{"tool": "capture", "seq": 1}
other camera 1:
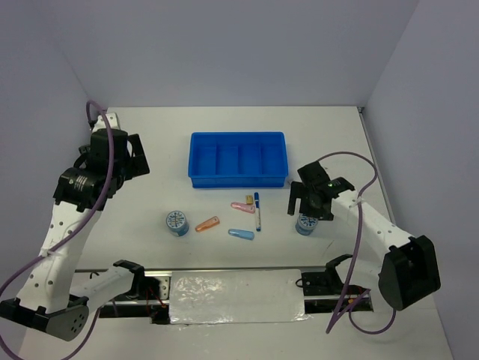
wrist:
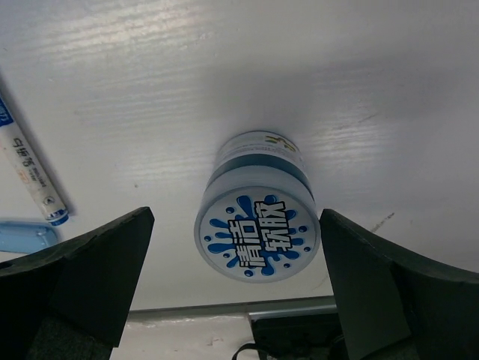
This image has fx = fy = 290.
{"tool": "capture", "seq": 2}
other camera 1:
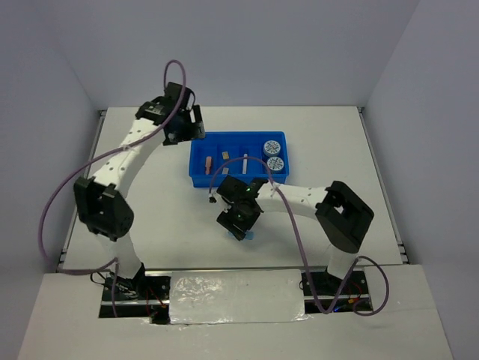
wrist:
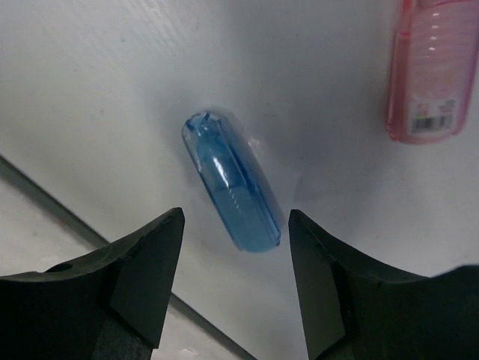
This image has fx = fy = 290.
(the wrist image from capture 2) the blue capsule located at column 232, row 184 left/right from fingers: Left: 0.1 cm.
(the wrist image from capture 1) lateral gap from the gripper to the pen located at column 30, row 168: Left: 14.6 cm.
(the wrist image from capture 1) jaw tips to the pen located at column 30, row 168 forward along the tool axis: 5.3 cm.
